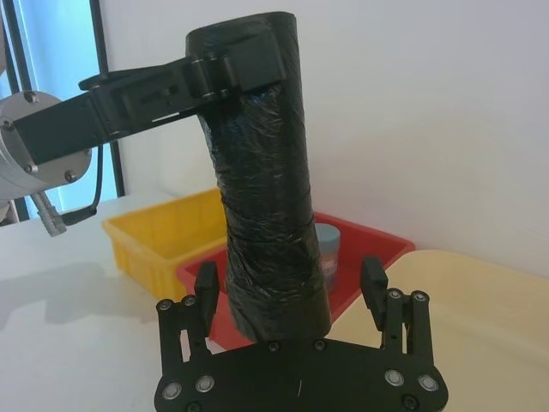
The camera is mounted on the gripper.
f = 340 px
1. What's the range from the camera to the surface at (45, 387)? Roughly is fine.
310 millimeters
2. What's the distance from my viewpoint to the surface at (187, 377)? Roughly is fine.
106 millimeters
3. From this vantage point, how far off is the surface at (392, 227)? Roughly is fine.
451 millimeters
4. How far back from the lens is the surface at (494, 220)? Roughly is fine.
367 millimeters
5. Find the distance between the surface at (234, 70) and the surface at (45, 73). Roughly is fine.
1336 millimeters
6. Who's closer to the camera, the surface at (45, 73) or the surface at (234, 70)?
the surface at (234, 70)
7. What distance separates the surface at (528, 29) from the camera? Roughly is fine.
300 millimeters
